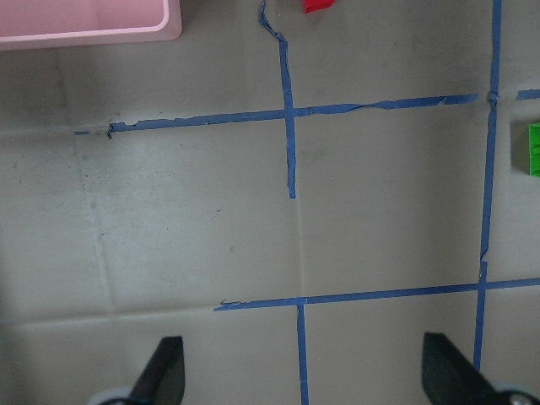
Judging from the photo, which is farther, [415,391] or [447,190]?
[415,391]

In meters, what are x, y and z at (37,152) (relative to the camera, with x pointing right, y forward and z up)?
(-0.276, 0.461, 0.059)

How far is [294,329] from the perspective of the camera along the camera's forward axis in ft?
1.716

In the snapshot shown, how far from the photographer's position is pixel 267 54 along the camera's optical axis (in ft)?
1.441

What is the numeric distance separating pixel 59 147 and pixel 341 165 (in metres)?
0.334

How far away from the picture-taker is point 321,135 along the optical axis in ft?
1.516

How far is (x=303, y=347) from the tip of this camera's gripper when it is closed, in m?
0.395

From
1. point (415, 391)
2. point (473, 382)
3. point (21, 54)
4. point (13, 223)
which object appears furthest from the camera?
point (415, 391)

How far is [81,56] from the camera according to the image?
0.437 metres

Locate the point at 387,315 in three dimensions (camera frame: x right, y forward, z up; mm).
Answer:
(154, 521, -151)

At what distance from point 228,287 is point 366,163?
0.234 m

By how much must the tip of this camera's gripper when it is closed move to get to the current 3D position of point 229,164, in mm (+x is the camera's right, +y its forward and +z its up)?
(-62, 309, 103)

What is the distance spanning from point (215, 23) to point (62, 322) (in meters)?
0.423

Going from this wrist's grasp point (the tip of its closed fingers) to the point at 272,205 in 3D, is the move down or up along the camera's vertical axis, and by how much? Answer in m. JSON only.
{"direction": "up", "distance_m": 0.054}

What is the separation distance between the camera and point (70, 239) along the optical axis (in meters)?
0.488

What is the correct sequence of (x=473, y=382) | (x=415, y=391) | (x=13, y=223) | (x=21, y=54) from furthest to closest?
(x=415, y=391) → (x=13, y=223) → (x=21, y=54) → (x=473, y=382)

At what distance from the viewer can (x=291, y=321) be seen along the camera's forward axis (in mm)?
520

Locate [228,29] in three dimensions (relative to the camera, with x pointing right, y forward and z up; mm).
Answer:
(-48, 432, 191)

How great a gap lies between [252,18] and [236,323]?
374 millimetres

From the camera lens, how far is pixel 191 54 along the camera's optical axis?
43.8cm

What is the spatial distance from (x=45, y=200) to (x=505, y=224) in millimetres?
570

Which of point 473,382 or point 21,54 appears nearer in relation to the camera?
point 473,382

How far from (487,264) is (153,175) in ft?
1.430

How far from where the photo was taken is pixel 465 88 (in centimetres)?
45.2

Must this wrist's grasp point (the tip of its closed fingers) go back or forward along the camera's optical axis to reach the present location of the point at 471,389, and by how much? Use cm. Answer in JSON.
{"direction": "back", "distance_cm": 5.0}

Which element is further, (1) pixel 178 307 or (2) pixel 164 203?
(1) pixel 178 307

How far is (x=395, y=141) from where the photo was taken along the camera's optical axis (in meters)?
0.465
